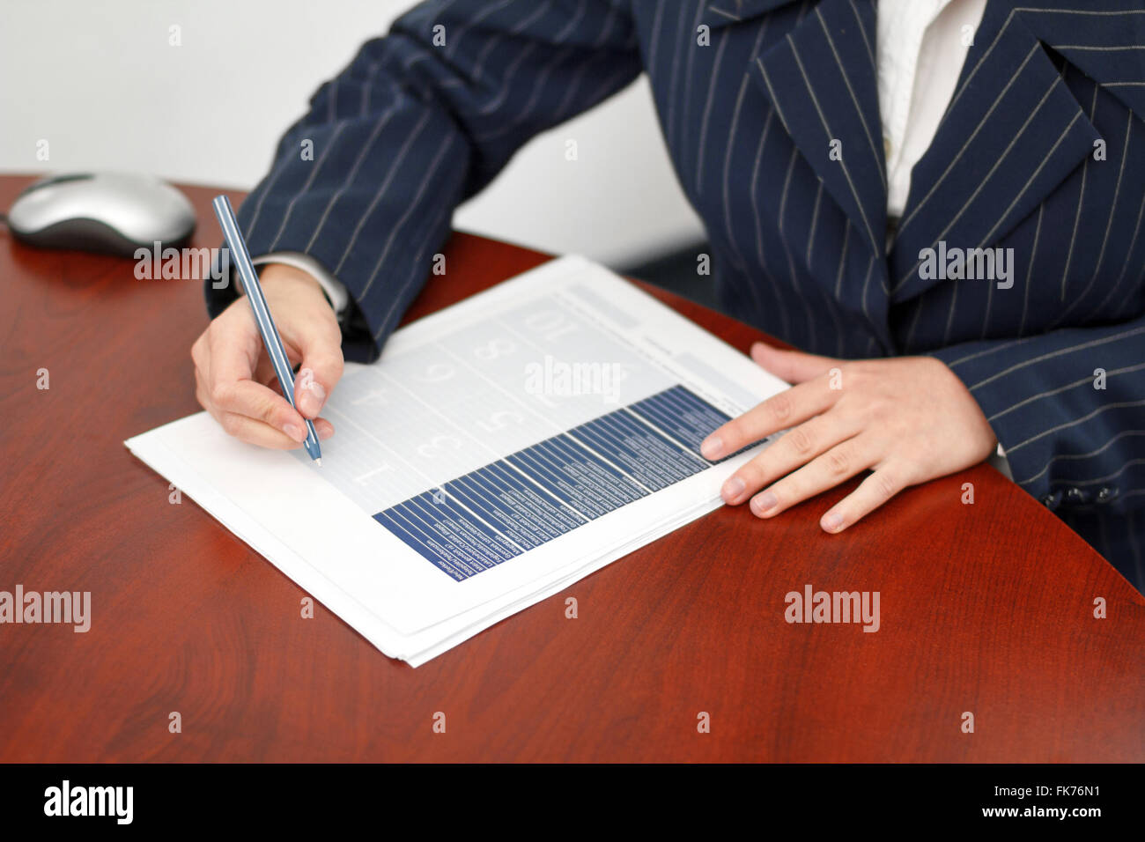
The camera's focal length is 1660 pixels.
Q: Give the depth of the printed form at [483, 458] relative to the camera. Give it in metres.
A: Roughly 0.805 m.
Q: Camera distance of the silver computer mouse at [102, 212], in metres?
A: It's roughly 0.958 m from the lens.
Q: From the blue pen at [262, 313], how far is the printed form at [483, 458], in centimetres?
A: It comes to 13.0 cm.
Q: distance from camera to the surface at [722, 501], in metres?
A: I'd say 0.796 m.
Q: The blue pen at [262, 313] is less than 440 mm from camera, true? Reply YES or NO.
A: NO
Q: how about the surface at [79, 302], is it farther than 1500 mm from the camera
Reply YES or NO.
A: NO
